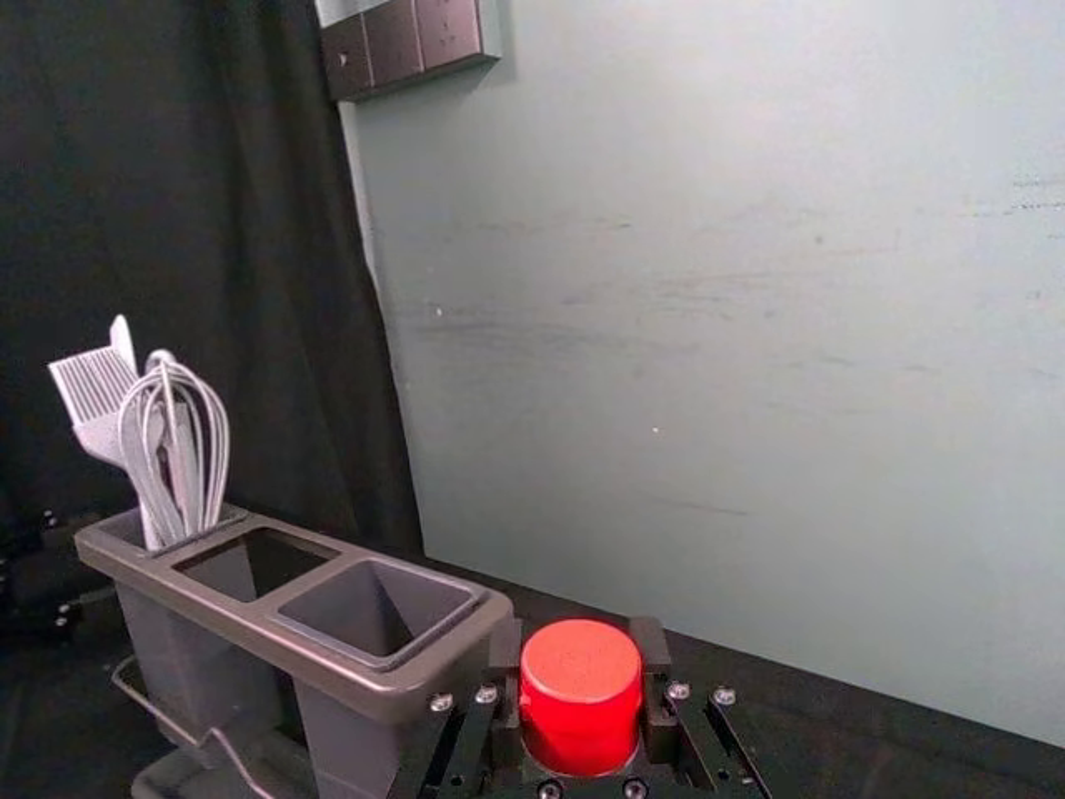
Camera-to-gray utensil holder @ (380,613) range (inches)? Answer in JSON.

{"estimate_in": 10.5}

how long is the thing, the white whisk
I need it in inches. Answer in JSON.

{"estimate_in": 3.1}

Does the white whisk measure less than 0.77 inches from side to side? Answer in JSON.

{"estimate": false}

